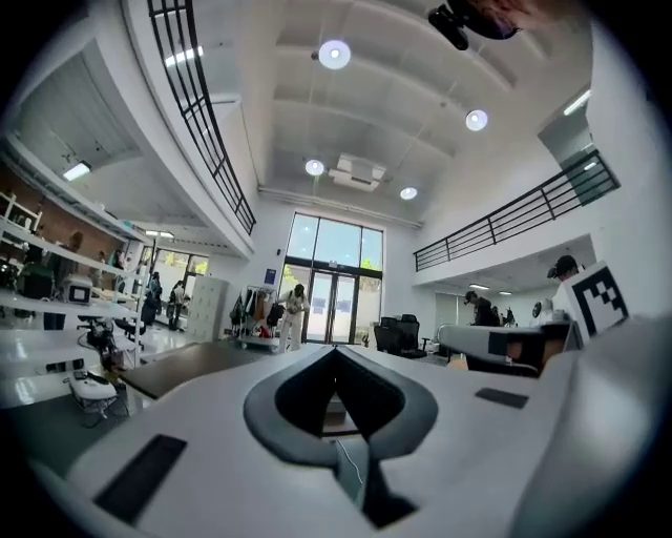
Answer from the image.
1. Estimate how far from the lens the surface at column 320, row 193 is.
It's about 572 centimetres away.
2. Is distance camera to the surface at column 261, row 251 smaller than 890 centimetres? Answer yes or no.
Yes.
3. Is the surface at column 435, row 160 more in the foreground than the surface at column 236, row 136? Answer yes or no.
No.
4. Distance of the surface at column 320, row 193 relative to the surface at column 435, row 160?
Approximately 425 centimetres.
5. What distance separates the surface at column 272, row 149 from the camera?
Close to 446 centimetres.
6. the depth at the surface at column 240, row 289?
I'd say 454 centimetres.
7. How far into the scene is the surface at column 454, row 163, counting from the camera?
406 centimetres, roughly.
